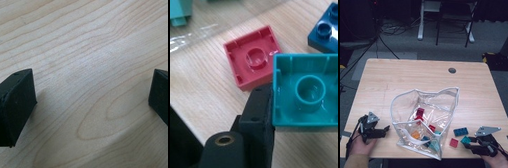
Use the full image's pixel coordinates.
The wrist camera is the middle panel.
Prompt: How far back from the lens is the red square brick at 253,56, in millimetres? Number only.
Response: 142

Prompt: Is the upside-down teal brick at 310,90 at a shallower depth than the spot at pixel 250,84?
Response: yes

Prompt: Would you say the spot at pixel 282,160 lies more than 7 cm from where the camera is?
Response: yes

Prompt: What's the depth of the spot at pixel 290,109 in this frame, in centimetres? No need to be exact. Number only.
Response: 9

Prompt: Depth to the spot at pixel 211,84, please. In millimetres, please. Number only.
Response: 154

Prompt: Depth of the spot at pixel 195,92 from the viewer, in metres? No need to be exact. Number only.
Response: 0.15

